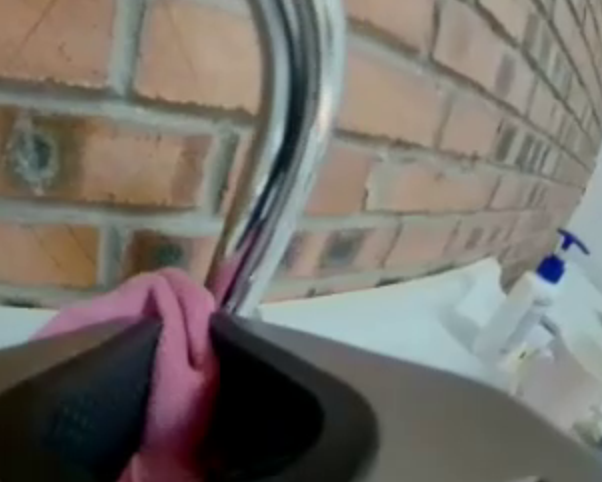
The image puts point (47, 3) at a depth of 65 mm.
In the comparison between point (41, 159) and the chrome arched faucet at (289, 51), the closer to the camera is the chrome arched faucet at (289, 51).
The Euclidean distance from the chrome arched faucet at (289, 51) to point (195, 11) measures 79 mm.
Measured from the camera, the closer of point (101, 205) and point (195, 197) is point (101, 205).
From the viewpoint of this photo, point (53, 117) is 94 mm away.
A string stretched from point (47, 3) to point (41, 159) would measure 74 mm.
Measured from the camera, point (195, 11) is 102 mm away.
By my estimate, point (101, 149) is 117 mm from the camera.
